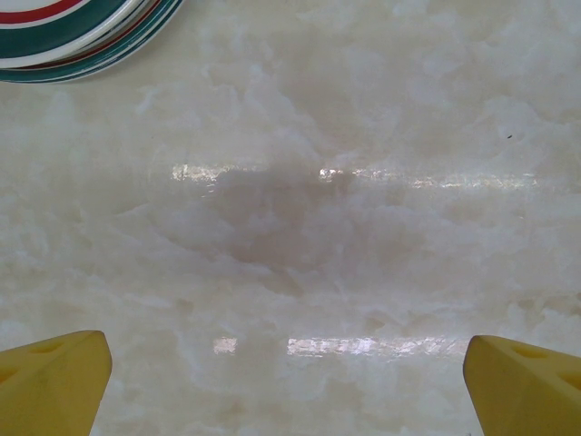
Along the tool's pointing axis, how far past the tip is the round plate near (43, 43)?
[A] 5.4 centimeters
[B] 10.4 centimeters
[B]
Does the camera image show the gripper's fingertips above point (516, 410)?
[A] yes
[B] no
[A]
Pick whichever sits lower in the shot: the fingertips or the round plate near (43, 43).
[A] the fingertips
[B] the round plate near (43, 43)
[A]
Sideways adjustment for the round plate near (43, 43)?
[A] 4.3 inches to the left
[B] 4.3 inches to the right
[A]
